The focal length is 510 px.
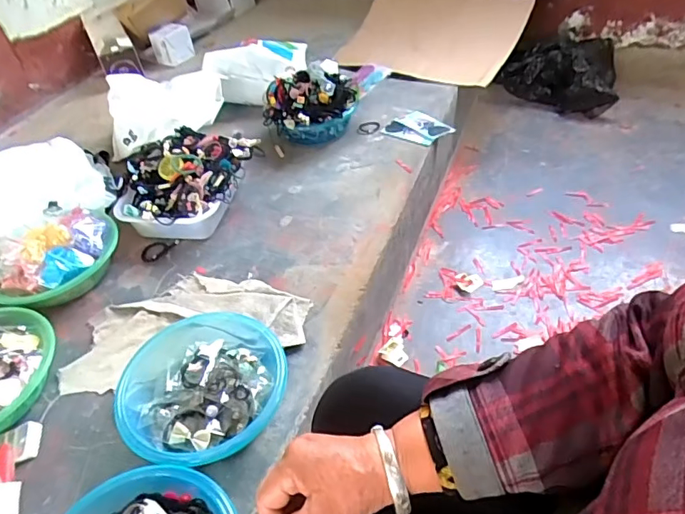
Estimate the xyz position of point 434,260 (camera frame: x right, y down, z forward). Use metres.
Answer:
(0.213, 0.007, 1.164)

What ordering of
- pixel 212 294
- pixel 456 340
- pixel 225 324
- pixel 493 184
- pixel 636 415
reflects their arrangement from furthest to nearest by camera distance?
pixel 493 184 → pixel 456 340 → pixel 212 294 → pixel 225 324 → pixel 636 415

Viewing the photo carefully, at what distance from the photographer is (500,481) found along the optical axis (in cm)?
34.3

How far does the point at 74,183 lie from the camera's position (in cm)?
113.2

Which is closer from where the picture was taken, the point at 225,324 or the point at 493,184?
the point at 225,324

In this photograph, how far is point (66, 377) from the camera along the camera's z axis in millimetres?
796

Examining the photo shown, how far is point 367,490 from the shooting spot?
344 millimetres

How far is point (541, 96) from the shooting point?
1592mm

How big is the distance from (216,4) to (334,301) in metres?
1.79

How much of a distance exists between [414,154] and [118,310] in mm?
693

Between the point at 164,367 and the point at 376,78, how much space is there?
2.745 ft

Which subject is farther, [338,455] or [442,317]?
[442,317]

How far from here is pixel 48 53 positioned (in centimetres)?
162.8

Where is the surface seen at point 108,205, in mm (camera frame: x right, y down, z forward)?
(-519, -113, 1119)

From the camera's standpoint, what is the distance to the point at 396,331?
1022 millimetres

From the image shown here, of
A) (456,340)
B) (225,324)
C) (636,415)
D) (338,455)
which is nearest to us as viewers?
(636,415)

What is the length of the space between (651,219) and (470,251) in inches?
17.14

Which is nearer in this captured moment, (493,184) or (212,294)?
(212,294)

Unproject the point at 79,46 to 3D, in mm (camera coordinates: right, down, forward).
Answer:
(-899, -721, 1729)

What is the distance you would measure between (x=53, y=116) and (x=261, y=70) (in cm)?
77.8

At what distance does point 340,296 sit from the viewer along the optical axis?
86.2cm

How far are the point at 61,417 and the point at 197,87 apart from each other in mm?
878

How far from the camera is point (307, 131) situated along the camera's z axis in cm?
118.7
